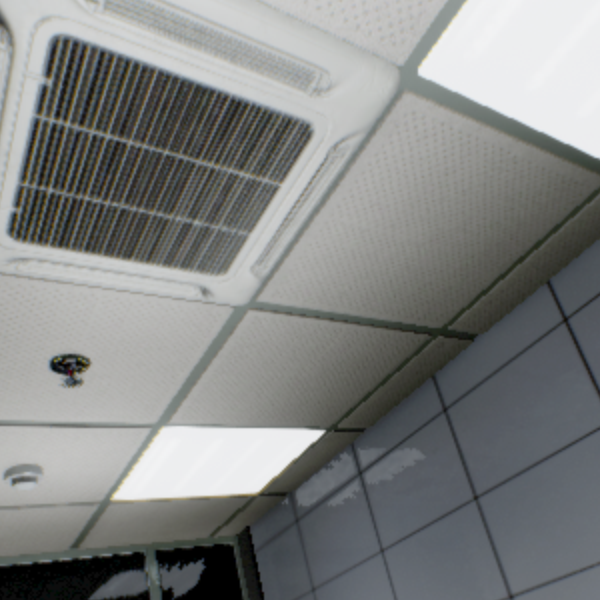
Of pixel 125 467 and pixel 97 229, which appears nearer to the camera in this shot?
pixel 97 229

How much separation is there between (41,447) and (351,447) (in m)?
1.74

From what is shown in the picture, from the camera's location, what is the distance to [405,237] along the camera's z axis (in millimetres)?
2333

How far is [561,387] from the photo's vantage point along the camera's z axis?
263cm

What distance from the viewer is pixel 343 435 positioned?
12.2 ft

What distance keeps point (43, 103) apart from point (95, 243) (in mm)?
462

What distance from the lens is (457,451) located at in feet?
10.1

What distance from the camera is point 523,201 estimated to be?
90.9 inches

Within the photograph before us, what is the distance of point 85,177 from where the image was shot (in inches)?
69.9

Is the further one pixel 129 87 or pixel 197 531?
pixel 197 531

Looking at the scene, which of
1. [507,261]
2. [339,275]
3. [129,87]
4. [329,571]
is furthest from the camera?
[329,571]

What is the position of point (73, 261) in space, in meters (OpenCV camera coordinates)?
(-0.65, -0.09, 2.01)

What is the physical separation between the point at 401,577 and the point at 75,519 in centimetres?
201

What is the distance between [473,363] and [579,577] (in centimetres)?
112

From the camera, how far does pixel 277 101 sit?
5.60 feet

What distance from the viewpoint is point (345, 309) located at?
263 cm

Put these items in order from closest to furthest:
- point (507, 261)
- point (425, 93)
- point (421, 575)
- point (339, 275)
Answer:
point (425, 93) < point (339, 275) < point (507, 261) < point (421, 575)

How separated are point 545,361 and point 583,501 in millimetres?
629

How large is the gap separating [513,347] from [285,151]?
159 cm

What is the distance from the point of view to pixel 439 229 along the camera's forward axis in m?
2.34

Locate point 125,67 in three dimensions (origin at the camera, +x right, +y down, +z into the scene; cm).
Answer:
(-37, -48, 156)

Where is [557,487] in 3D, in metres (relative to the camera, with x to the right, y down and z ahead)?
(1.10, 0.80, 2.55)

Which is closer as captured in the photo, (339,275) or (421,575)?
(339,275)
